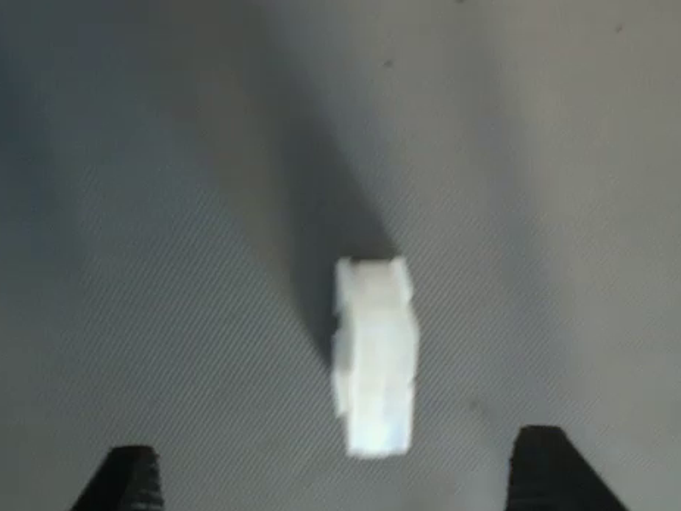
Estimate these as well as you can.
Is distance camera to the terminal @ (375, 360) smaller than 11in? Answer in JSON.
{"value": true}

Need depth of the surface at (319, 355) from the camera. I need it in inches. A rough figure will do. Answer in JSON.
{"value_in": 6}

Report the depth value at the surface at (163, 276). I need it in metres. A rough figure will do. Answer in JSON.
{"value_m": 0.16}

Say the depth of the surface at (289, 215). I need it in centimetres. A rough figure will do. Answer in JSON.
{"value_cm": 15}

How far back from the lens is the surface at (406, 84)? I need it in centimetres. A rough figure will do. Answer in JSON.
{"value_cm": 15}

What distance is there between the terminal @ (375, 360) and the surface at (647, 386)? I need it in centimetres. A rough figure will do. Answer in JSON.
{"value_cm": 6}

